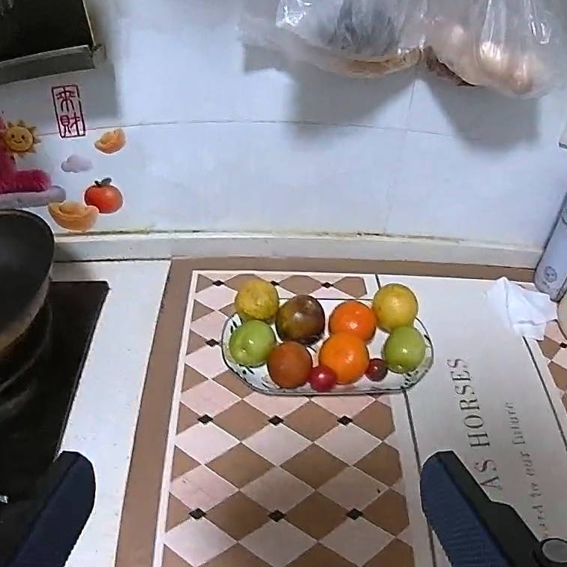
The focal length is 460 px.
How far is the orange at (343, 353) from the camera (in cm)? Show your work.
Actual size ≈ 6.0 cm
Edge pixels: (328, 338), (363, 374)
Apparent size = √((363 − 328)² + (374 − 338)²) = 50 px
Distance = focal length × actual size / apparent size = 460 × 6.0 / 50 = 55.2 cm
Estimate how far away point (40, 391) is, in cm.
54.6
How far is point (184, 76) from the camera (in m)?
0.52
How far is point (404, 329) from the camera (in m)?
0.56
